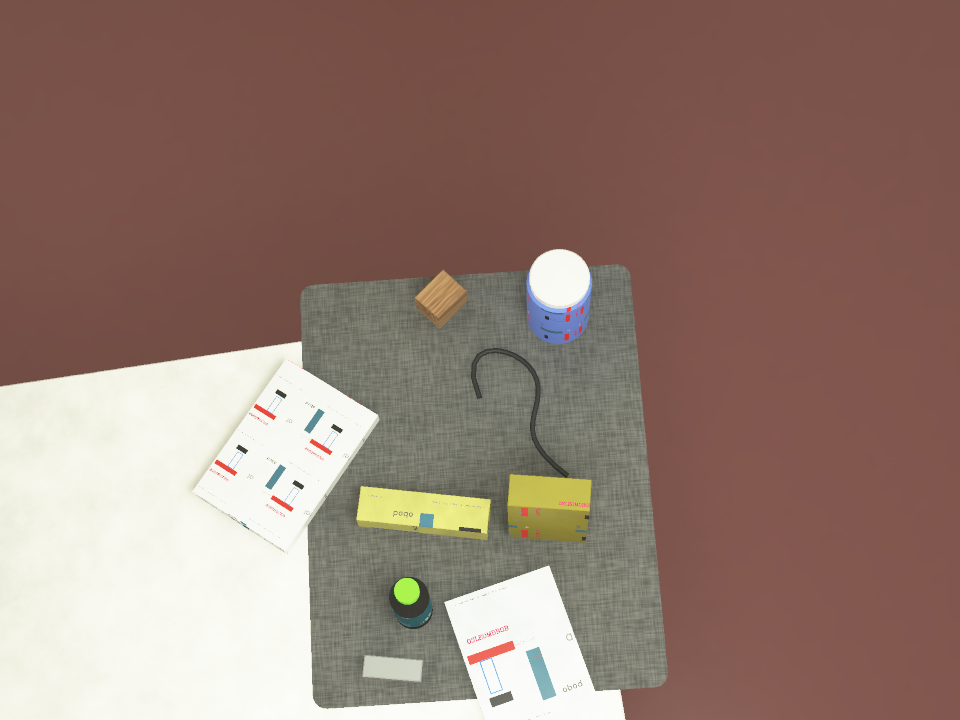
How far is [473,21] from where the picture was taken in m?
3.45

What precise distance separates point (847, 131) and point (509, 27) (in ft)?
2.27

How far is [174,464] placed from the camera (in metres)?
2.28

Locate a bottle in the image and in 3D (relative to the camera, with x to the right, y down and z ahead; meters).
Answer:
[411, 602], at (-0.082, 0.290, 2.085)

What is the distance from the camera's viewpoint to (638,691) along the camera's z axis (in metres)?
3.04

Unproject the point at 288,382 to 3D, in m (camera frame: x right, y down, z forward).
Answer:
(-0.252, 0.030, 2.288)

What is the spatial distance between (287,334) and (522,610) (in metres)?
1.20

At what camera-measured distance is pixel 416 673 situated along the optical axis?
2171 millimetres

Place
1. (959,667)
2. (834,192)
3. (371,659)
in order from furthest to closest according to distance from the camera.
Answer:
1. (834,192)
2. (959,667)
3. (371,659)

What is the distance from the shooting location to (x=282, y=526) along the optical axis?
2.23m

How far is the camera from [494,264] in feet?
10.80

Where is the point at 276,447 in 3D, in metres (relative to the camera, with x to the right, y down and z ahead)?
(-0.264, 0.114, 2.261)

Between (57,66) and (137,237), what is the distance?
409mm

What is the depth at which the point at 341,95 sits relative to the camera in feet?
11.19

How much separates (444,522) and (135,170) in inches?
56.73

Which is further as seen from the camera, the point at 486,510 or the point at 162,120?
the point at 162,120

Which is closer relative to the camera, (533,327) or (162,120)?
(533,327)

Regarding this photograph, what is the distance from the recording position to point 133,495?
2.27 m
